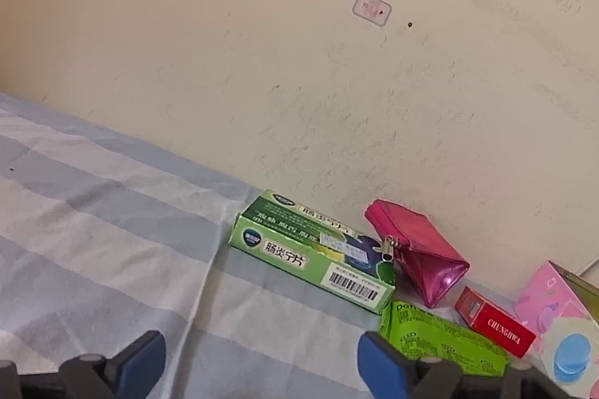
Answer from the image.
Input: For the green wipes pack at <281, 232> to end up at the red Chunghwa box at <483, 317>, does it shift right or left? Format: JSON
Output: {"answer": "right"}
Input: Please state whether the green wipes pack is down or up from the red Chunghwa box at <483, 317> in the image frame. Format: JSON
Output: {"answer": "up"}
